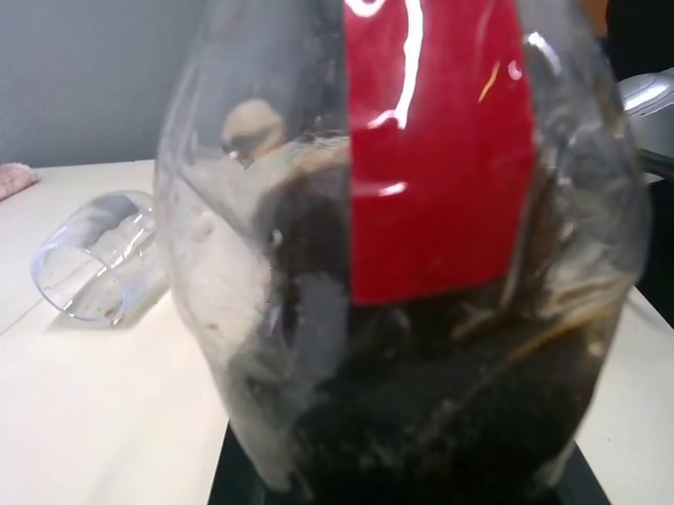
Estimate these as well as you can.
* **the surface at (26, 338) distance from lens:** 262mm
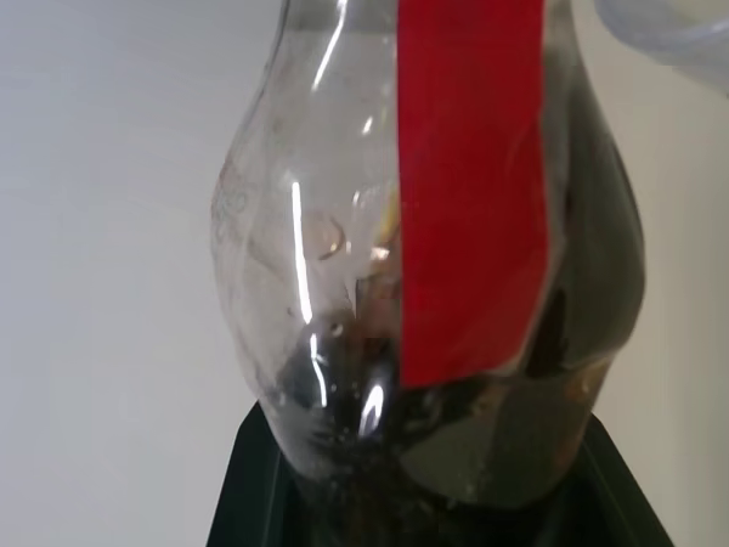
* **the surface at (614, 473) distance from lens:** 67mm
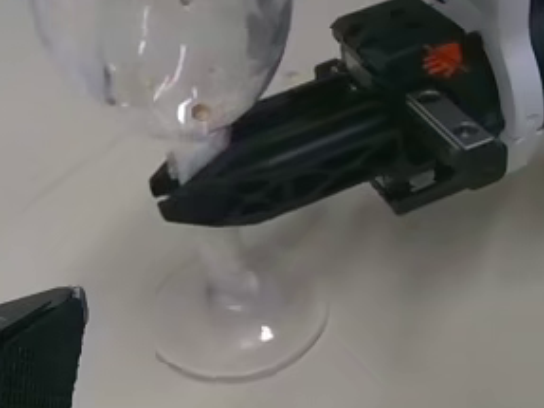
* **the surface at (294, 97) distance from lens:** 244mm
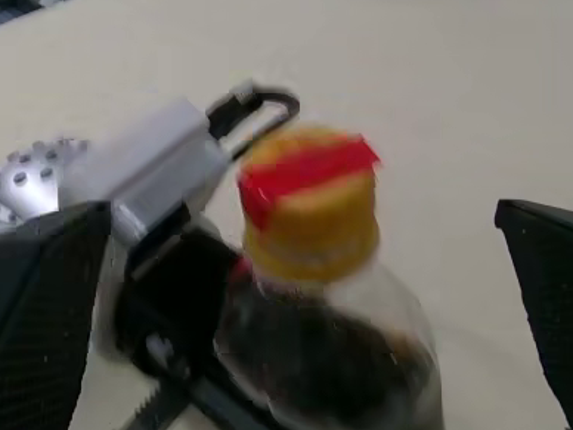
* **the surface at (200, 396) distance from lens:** 194mm
